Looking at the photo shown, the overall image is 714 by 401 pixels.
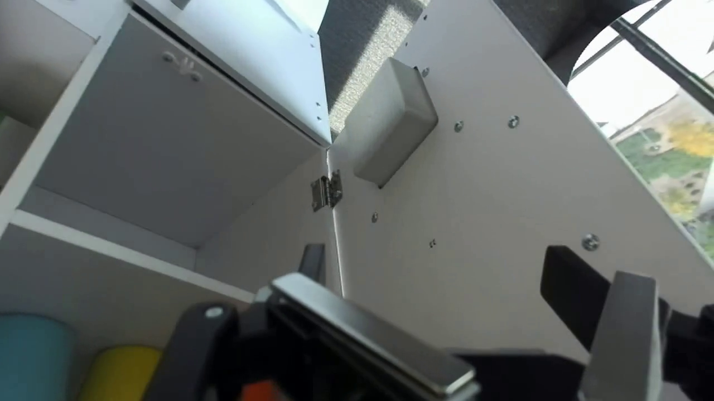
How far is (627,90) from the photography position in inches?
61.65

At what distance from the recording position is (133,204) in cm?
52.9

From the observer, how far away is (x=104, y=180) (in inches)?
19.45

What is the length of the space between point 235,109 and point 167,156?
0.107m

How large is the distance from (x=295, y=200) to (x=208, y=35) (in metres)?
0.200

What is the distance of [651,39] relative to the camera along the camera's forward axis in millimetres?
1570

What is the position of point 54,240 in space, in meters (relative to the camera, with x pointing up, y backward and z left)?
(-0.020, -0.219, 0.162)

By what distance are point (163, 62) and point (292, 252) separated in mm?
231

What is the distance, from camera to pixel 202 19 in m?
0.425

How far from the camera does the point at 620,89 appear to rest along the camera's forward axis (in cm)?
158.5

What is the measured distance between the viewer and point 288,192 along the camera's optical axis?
0.511 m

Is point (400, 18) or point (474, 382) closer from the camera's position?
point (474, 382)

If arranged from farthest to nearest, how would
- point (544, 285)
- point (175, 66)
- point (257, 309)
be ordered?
point (175, 66), point (544, 285), point (257, 309)

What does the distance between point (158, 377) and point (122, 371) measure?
0.880ft

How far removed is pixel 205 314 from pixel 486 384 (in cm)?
6.5

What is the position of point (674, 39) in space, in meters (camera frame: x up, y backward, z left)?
(0.604, -1.516, -1.168)

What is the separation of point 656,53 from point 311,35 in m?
1.502

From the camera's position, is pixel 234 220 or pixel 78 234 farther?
pixel 234 220

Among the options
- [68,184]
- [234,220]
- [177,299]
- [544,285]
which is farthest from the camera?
[234,220]

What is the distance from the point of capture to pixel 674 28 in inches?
59.96

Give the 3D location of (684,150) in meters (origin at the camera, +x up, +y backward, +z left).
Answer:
(0.179, -1.411, -1.120)

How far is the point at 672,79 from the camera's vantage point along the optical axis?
148.9cm

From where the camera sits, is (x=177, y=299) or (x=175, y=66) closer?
(x=177, y=299)
